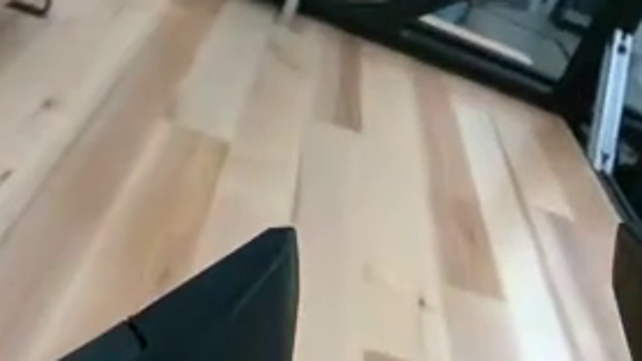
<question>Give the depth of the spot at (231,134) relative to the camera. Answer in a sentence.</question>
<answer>The estimated depth of the spot at (231,134) from the camera is 48.4 cm.</answer>
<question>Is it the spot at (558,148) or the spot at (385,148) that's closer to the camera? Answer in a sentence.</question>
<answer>Between the spot at (558,148) and the spot at (385,148), the one that comes first in depth is the spot at (385,148).</answer>
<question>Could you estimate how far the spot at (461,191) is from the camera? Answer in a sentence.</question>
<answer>In camera coordinates, the spot at (461,191) has a depth of 53.9 cm.</answer>
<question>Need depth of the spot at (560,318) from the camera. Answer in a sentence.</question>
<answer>The range from the camera to the spot at (560,318) is 44.5 cm.</answer>
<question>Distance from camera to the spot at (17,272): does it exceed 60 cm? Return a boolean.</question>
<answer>false</answer>
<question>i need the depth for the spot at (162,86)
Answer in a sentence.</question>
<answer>From the look of it, the spot at (162,86) is 50.5 cm from the camera.</answer>
